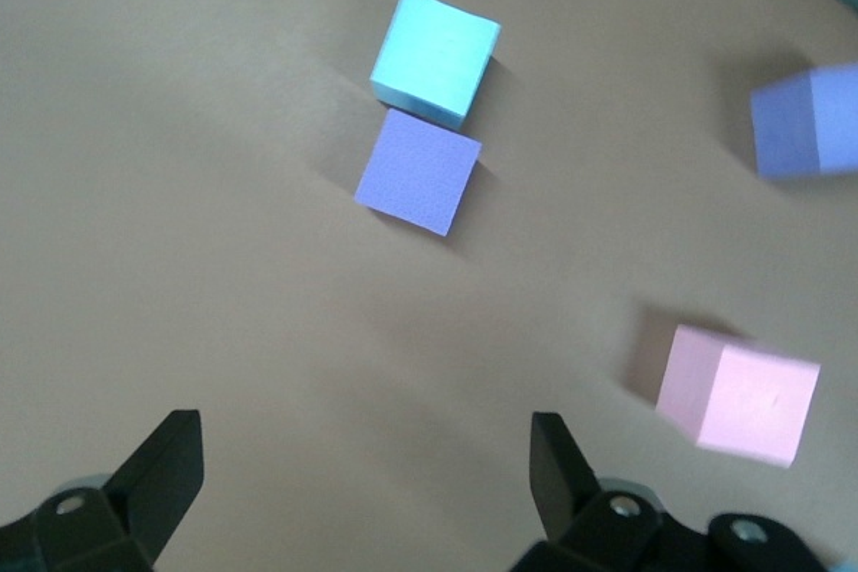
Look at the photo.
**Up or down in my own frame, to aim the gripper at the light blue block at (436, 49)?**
Up.

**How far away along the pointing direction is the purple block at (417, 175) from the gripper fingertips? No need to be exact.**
~18 cm.

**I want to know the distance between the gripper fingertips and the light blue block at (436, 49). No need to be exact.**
~24 cm.

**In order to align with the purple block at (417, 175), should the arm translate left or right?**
Right.

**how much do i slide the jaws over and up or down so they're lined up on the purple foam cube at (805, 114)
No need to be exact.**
Right by 26 cm; up by 12 cm.

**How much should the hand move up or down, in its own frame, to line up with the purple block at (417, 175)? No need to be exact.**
Up by 8 cm.

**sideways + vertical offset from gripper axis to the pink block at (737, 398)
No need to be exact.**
Right by 22 cm; down by 5 cm.

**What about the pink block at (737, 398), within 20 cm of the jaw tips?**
No.

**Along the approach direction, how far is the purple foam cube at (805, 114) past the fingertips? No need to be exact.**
~19 cm.

